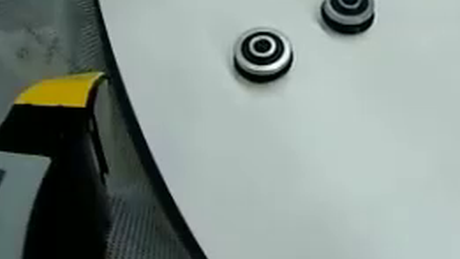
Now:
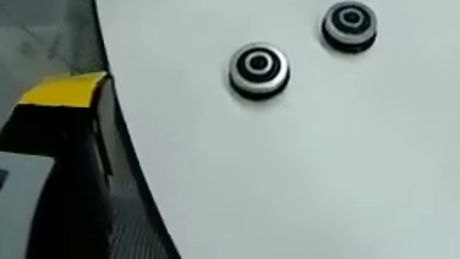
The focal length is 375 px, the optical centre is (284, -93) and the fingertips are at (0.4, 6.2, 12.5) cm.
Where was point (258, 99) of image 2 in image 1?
[262, 82]
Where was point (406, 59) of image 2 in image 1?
[403, 40]
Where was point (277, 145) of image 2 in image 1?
[281, 129]
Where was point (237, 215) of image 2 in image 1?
[248, 197]
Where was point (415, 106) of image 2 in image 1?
[414, 85]
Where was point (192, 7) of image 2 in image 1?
out of view
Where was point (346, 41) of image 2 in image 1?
[345, 22]
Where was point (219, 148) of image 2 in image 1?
[227, 132]
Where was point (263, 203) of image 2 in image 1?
[272, 183]
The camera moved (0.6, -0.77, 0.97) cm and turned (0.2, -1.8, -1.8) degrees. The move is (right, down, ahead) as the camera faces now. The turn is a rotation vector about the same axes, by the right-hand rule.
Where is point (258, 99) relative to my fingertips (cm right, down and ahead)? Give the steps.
Match in image 1: (262, 82)
Lens distortion: too large to triangulate
Depth by eye ≈ 23.7 cm
Right of the camera ≈ -1.8 cm
Down from the camera ≈ 13.4 cm
Offset = (right, down, depth) - fingertips = (-1.8, 13.4, 23.7) - (0.4, 6.2, 12.5) = (-2.2, 7.2, 11.2) cm
Between the fingers? no
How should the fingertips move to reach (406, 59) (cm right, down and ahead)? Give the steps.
Match in image 1: (403, 40)
Lens distortion: too large to triangulate
Depth by eye ≈ 26.8 cm
Right of the camera ≈ 9.6 cm
Down from the camera ≈ 12.0 cm
Offset = (right, down, depth) - fingertips = (9.6, 12.0, 26.8) - (0.4, 6.2, 12.5) = (9.2, 5.8, 14.3) cm
Between the fingers? no
